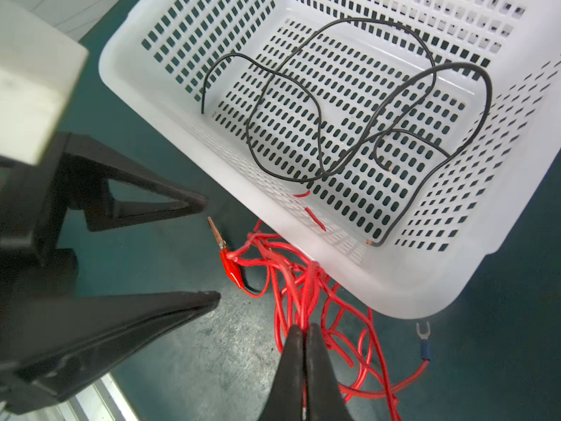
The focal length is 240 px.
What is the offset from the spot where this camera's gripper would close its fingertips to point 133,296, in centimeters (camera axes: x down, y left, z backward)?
(-1.2, 7.4, -1.8)

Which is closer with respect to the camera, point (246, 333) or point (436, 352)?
point (436, 352)

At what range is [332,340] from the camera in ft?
0.722

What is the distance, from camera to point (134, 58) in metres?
0.238

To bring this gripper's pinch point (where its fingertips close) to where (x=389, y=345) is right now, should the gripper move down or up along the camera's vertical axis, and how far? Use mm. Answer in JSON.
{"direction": "down", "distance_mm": 67}

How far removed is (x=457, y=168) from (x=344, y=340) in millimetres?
178

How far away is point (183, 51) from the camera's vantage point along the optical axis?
0.871 feet

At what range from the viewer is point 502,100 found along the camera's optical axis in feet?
0.617

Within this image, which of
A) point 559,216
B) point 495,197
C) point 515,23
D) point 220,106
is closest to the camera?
point 495,197

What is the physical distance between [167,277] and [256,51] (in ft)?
0.941

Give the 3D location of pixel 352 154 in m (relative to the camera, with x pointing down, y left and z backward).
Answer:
(-0.057, -0.079, -0.248)

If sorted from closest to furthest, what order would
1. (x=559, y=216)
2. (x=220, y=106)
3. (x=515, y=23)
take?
(x=515, y=23)
(x=559, y=216)
(x=220, y=106)

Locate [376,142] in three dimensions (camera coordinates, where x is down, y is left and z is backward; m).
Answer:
(-0.069, -0.104, -0.243)

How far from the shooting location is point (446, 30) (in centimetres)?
20.2

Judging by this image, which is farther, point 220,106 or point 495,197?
point 220,106

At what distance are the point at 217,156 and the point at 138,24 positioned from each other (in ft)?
0.534

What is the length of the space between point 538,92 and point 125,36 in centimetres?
34.2

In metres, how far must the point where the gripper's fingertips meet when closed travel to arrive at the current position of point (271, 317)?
0.157

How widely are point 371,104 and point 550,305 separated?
24.1cm

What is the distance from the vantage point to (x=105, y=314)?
10.4 centimetres

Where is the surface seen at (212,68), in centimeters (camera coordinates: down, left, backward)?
(-15.5, 7.7, -27.8)

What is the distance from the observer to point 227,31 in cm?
28.7

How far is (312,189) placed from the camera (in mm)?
256

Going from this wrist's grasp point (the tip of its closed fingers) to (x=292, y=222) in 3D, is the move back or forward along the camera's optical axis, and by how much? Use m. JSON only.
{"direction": "forward", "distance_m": 0.056}

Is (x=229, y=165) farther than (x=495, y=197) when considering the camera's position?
Yes

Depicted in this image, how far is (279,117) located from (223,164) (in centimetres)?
13.9

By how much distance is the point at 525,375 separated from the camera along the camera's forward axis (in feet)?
0.584
